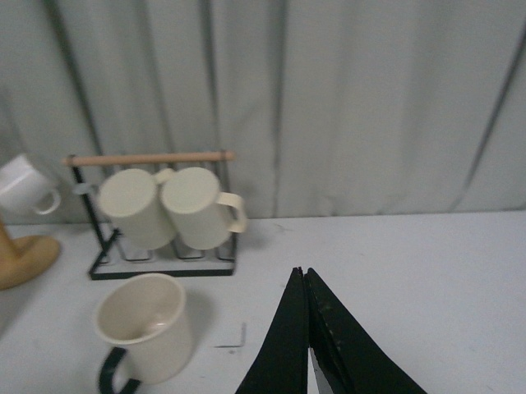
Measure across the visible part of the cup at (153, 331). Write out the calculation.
Physical span ≈ 9.1 cm
Edges: (99, 335), (190, 329)
Span in pixels = √((190 − 99)² + (335 − 329)²) = 91 px
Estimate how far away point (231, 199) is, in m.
0.42
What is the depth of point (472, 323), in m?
0.42
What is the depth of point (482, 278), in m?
0.50
